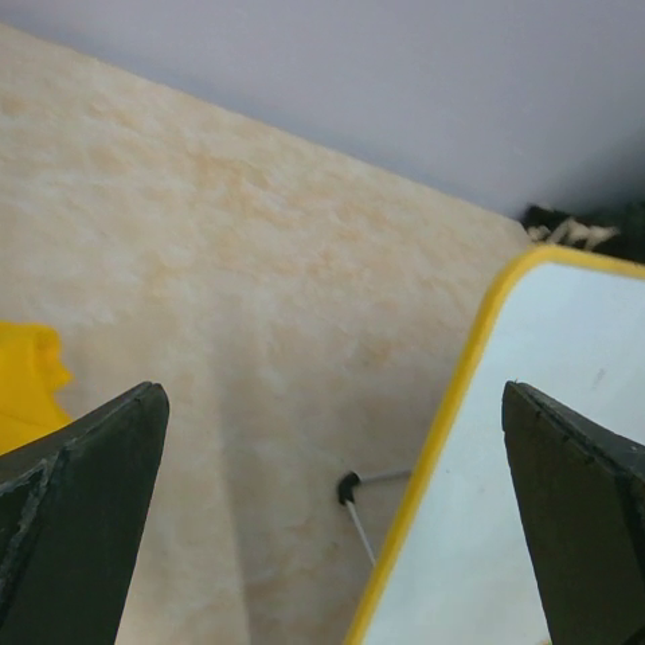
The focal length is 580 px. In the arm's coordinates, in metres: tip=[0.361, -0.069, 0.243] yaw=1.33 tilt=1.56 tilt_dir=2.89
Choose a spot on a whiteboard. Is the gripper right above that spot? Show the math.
Whiteboard: pixel (644, 343)
Going straight down, the gripper lands at: (107, 594)
Offset right in the picture ≈ 0.185 m
Offset up in the picture ≈ 0.094 m
Picture right, in the arm's axes = (cos(yaw), sin(yaw)) = (cos(1.33), sin(1.33)) = (0.238, 0.971)
Picture up, in the arm's axes = (-sin(yaw), cos(yaw)) = (-0.971, 0.238)
Move = offset right × picture right + offset up × picture up = 0.185 × (0.238, 0.971) + 0.094 × (-0.971, 0.238) = (-0.047, 0.202) m
Target = tip + move = (0.361, -0.069) + (-0.047, 0.202) = (0.314, 0.133) m
Length of the move = √((-0.047)² + 0.202²) = 0.207 m
Lined up (within 0.02 m)? 0.207 ≥ 0.02, so no
